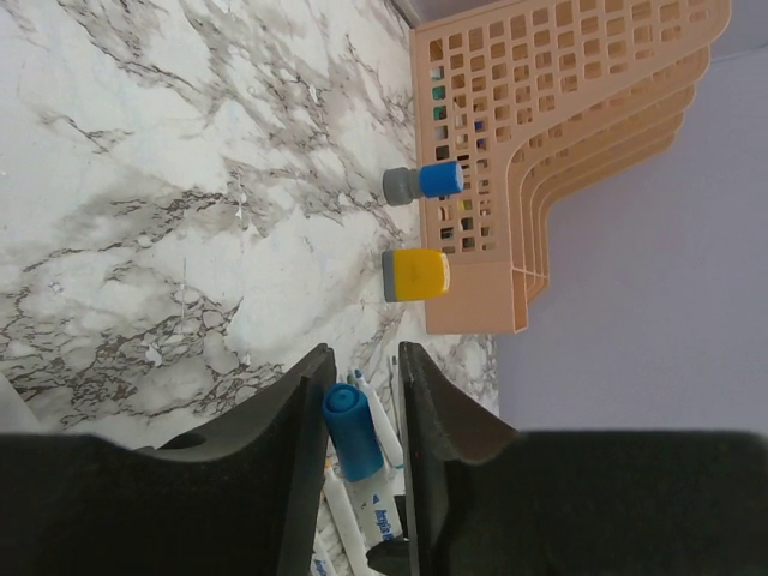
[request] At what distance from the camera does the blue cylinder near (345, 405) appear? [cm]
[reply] 12.4 centimeters
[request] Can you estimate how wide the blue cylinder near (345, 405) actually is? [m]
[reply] 0.011 meters
